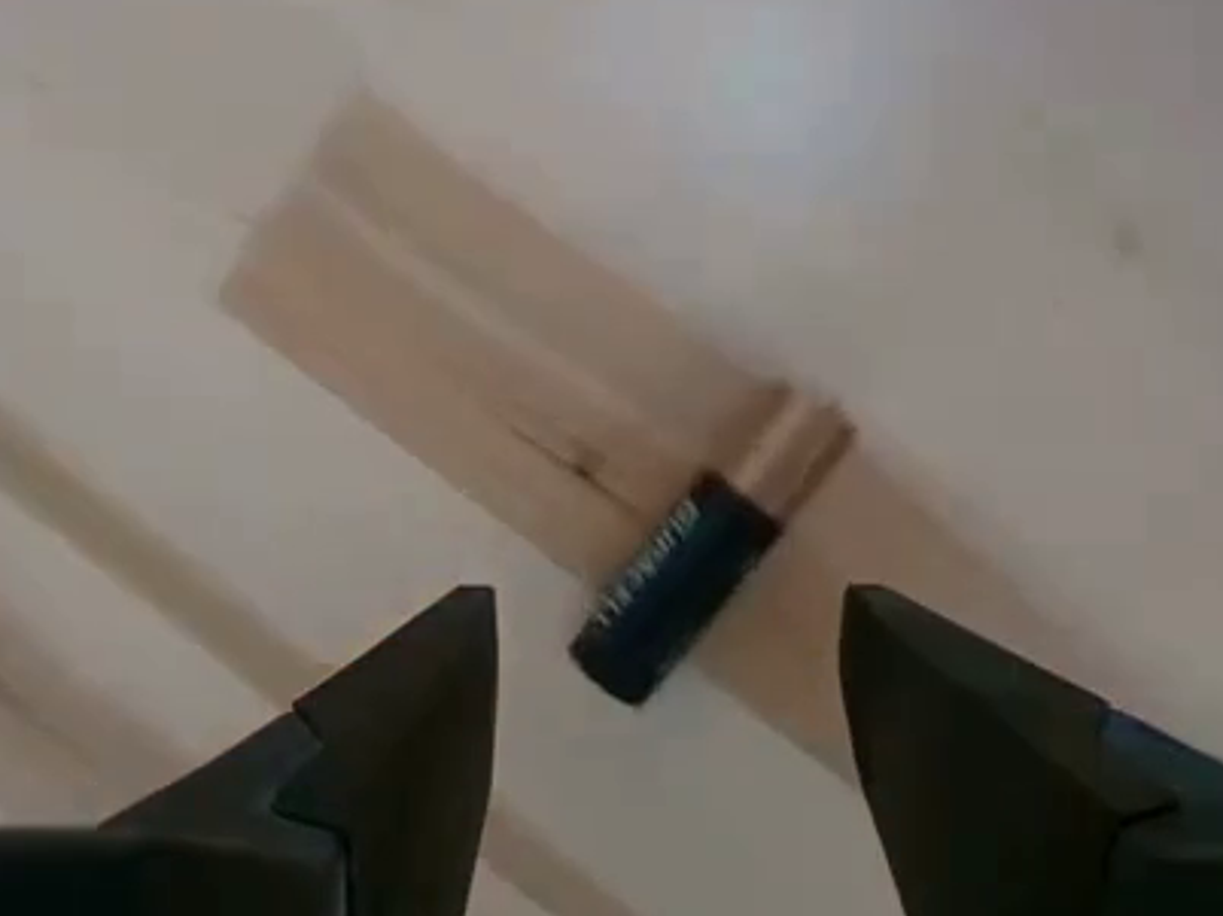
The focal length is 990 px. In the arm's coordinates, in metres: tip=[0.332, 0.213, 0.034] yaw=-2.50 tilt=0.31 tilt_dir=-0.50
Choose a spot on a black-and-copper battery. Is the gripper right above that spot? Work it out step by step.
Black-and-copper battery: pixel (698, 555)
Going straight down, the gripper lands at: (675, 586)
Gap right in the picture ~ 0.003 m
Gap up in the picture ~ 0.005 m
Picture right, in the arm's axes = (cos(yaw), sin(yaw)) = (cos(-2.50), sin(-2.50)) = (-0.801, -0.598)
Picture up, in the arm's axes = (-sin(yaw), cos(yaw)) = (0.598, -0.801)
Move = gap right * picture right + gap up * picture up = 0.003 * (-0.801, -0.598) + 0.005 * (0.598, -0.801) = (0.001, -0.006) m
New position = tip + move = (0.332, 0.213) + (0.001, -0.006) = (0.333, 0.207) m
Distance to move = sqrt(0.001**2 + (-0.006)**2) = 0.006 m
Lined up (within 0.02 m)? 0.006 < 0.02, so yes
